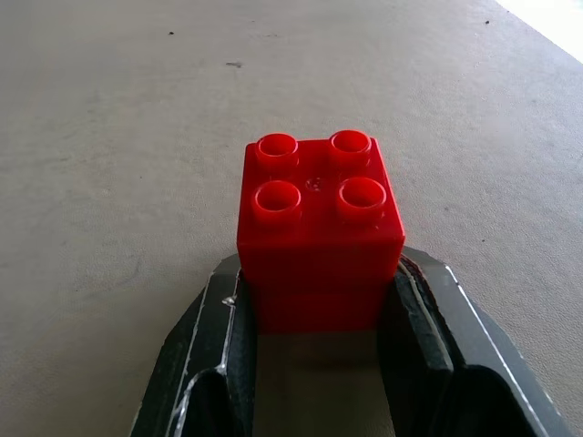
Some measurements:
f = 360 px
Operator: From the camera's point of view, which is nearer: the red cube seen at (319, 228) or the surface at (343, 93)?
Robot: The red cube seen at (319, 228)
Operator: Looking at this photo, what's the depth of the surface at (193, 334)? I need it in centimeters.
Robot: About 6.3 centimeters
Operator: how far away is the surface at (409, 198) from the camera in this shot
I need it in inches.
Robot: About 4.7 inches
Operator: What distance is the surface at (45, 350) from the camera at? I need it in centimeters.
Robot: About 9.1 centimeters
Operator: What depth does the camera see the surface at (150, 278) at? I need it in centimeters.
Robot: About 10.5 centimeters
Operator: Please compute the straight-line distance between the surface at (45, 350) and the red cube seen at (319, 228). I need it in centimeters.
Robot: About 7.7 centimeters
